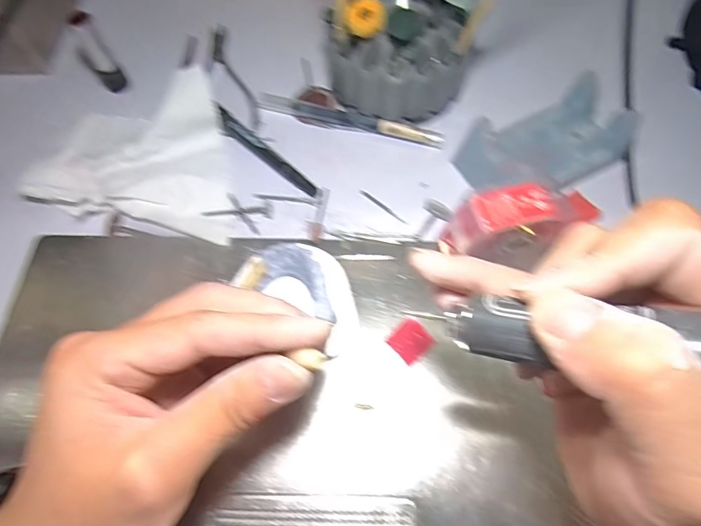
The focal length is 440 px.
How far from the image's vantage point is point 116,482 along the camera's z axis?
0.472ft

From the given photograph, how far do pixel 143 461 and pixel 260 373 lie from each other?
0.047 meters

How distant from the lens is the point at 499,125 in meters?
0.325

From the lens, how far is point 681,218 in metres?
0.128

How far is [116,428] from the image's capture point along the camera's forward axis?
15.4 centimetres

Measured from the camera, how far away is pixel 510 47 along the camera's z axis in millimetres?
366

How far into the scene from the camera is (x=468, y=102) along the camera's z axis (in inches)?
13.44

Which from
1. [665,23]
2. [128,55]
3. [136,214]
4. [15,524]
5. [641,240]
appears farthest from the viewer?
[128,55]

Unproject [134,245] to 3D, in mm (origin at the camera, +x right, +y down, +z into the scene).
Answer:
(-147, -12, 302)

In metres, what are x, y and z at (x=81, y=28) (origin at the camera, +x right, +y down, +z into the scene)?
(-0.187, -0.163, 0.309)

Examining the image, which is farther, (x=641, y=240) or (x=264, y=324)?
(x=264, y=324)

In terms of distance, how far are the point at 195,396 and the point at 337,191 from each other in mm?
182

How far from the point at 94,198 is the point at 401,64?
0.224 m

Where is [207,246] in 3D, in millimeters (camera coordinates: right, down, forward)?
(-94, -11, 292)

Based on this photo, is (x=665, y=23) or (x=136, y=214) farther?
(x=665, y=23)

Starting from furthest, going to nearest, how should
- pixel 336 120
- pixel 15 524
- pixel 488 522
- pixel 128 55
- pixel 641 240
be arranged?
1. pixel 128 55
2. pixel 336 120
3. pixel 488 522
4. pixel 15 524
5. pixel 641 240

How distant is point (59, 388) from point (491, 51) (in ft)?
1.230

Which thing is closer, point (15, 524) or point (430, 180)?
point (15, 524)

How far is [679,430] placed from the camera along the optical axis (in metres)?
0.102

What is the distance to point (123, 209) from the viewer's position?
0.301 metres

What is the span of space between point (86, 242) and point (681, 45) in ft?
1.575

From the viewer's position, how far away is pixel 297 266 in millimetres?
258

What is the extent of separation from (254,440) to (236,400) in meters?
0.093
